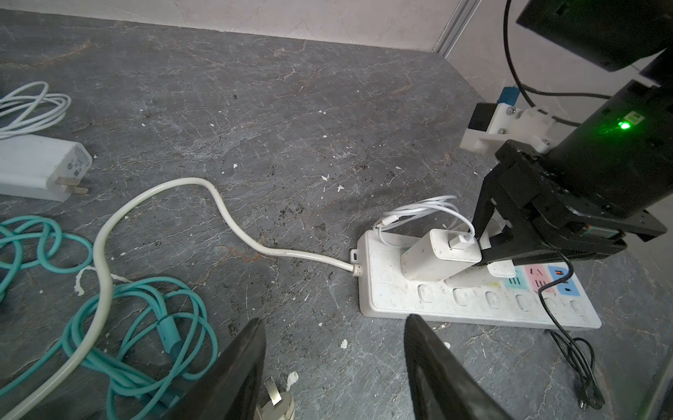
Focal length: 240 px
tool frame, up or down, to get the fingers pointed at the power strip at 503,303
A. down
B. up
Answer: A
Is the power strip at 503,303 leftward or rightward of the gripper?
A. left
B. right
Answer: B
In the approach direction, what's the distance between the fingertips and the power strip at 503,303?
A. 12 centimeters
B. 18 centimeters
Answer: A
